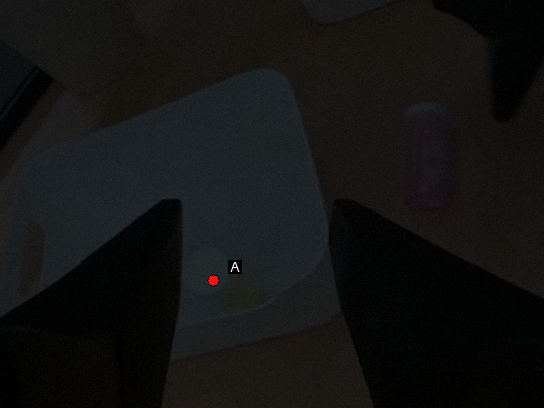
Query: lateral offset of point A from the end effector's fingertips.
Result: 0.6 cm to the left
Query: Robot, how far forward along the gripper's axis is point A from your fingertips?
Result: 13.1 cm
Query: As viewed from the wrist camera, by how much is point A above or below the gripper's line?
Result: 10.4 cm down
